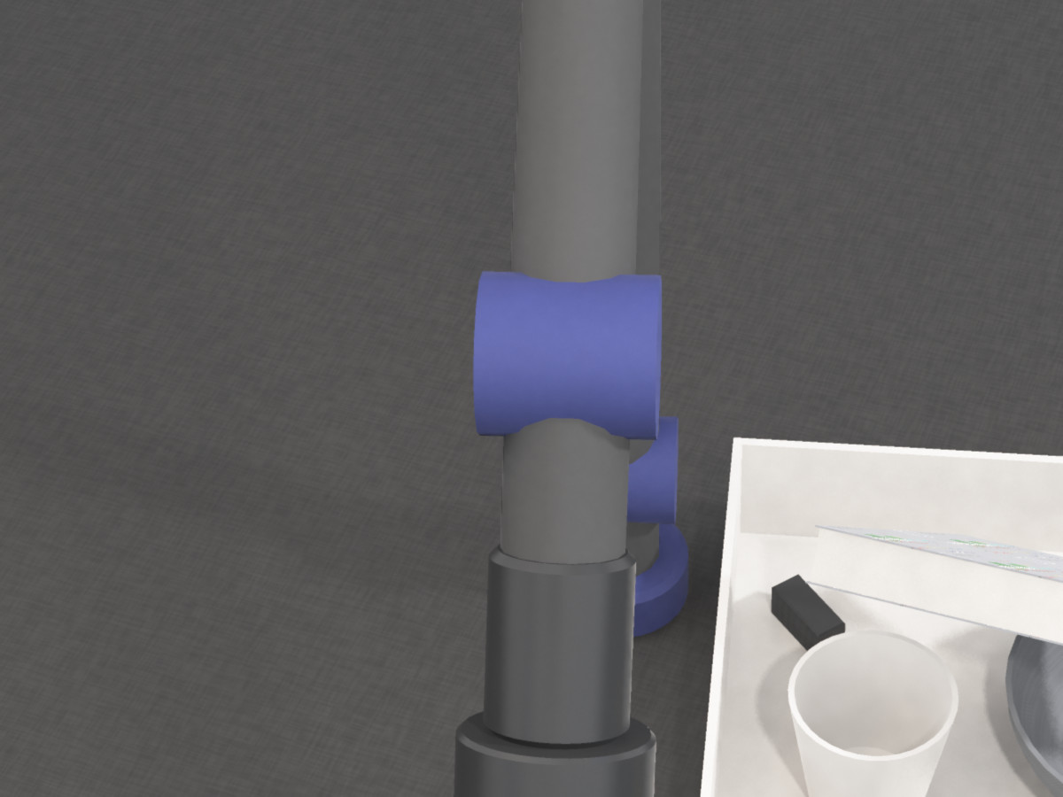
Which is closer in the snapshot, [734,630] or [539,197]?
[539,197]

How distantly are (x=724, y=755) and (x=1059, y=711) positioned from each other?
0.18 metres

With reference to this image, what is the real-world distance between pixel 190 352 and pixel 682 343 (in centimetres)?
30.2

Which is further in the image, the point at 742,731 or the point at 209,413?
the point at 209,413

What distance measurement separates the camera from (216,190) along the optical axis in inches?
75.86

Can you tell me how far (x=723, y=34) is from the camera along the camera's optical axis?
202.8 centimetres

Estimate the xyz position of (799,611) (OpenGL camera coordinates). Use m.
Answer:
(0.147, -0.117, -1.617)

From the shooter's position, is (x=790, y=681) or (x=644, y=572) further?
(x=644, y=572)

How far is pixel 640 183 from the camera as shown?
57.61 inches

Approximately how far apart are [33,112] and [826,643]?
747 millimetres

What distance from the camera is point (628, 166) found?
3.459 feet

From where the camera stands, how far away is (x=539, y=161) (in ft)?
3.44

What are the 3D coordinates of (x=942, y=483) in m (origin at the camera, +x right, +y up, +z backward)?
(0.229, -0.048, -1.644)

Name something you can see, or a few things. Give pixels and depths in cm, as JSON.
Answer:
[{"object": "cup", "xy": [871, 715], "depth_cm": 155.9}]

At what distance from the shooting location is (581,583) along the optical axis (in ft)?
3.38

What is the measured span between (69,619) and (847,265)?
0.54 meters

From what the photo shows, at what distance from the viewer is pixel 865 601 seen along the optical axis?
5.414 ft

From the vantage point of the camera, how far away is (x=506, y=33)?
203.7 cm
